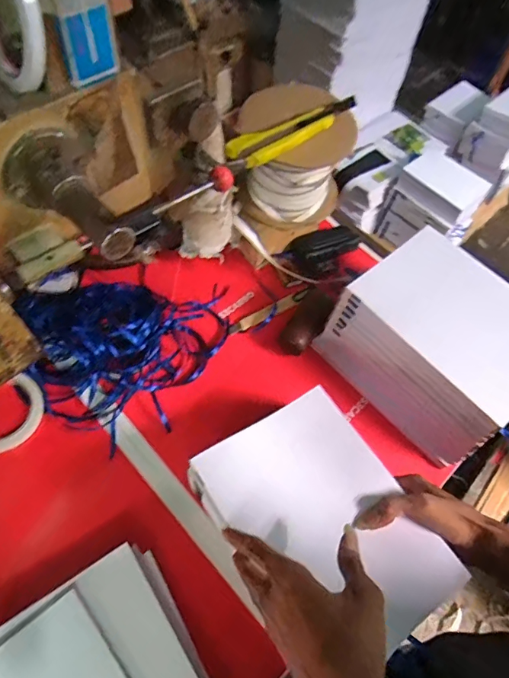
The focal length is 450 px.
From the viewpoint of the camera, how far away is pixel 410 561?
1.415 feet

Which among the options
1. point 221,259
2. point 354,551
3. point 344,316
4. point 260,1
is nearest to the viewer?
point 354,551

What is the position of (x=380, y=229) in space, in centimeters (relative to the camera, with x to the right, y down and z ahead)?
(46.7, -40.5, 168.3)

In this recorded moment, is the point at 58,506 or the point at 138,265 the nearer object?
the point at 58,506

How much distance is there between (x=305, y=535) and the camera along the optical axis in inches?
16.93

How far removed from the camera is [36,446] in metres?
0.554

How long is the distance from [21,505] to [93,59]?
0.469 metres

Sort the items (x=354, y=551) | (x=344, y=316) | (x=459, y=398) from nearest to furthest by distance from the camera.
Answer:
(x=354, y=551)
(x=459, y=398)
(x=344, y=316)

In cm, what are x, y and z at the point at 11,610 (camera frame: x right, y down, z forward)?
(-25.3, 28.3, 47.3)

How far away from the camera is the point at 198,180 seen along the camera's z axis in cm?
54.2

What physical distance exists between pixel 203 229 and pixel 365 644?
49.3 cm

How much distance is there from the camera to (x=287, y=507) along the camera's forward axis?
17.37 inches

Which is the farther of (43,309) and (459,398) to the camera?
(43,309)

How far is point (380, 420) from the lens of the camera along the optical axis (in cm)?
59.4

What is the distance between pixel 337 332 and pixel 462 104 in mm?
1649

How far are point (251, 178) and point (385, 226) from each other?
117.6 cm

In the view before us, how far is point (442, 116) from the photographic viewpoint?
1.867 metres

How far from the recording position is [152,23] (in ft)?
1.329

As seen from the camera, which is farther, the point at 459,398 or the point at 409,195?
the point at 409,195

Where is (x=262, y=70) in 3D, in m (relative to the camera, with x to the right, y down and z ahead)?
(0.026, -0.861, 1.457)

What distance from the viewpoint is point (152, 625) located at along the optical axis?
430mm

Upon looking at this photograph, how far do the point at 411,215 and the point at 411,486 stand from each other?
4.174ft

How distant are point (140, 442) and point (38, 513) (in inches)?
5.37
